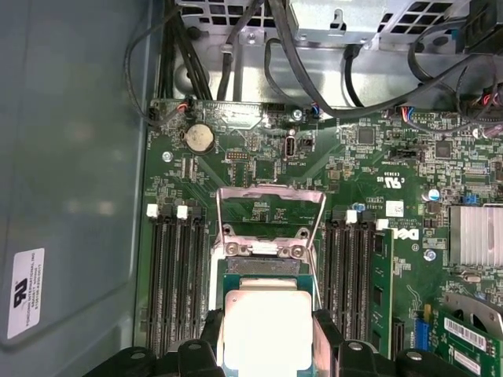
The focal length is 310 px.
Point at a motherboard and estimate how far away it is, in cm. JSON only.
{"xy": [388, 249], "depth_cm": 19.7}
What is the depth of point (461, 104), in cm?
22.9
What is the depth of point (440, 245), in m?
0.226
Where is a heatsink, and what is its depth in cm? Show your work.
Location: (475, 225)
Edges: (476, 207), (476, 265)
Apparent size = 265 - 207 = 58 px
Real size: about 4.0 cm
Distance from the camera = focal length * real size / apparent size = 310 * 4.0 / 58 = 21.4 cm
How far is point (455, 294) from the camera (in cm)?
19.2
